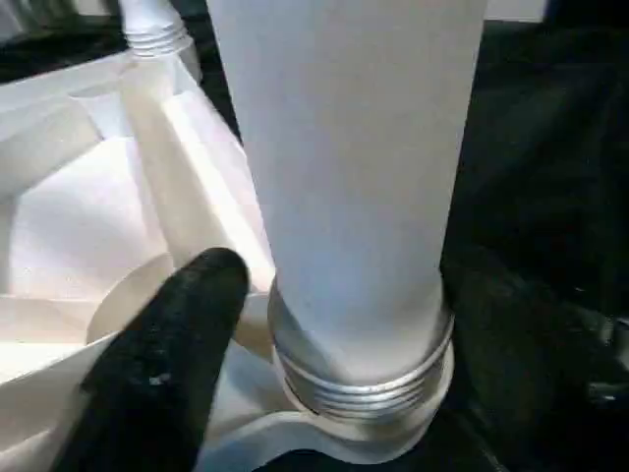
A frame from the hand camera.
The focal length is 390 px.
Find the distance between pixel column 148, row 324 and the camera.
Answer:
It's about 0.070 m away.
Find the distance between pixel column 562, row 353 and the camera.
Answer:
It's about 0.064 m away.
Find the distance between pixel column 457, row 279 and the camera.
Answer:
It's about 0.091 m away.
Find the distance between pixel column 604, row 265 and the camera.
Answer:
It's about 0.174 m away.
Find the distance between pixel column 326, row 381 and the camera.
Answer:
It's about 0.095 m away.
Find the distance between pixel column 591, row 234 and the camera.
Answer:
It's about 0.186 m away.
